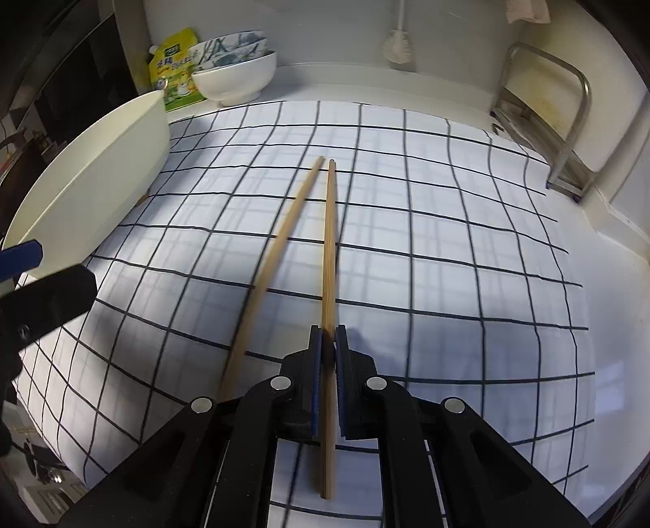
Between point (373, 265) and point (278, 459), the object deeper in the scene is point (373, 265).
Of point (335, 87) and point (171, 229), the camera is farther from point (335, 87).
From point (129, 358) to point (278, 459) it is 114 millimetres.
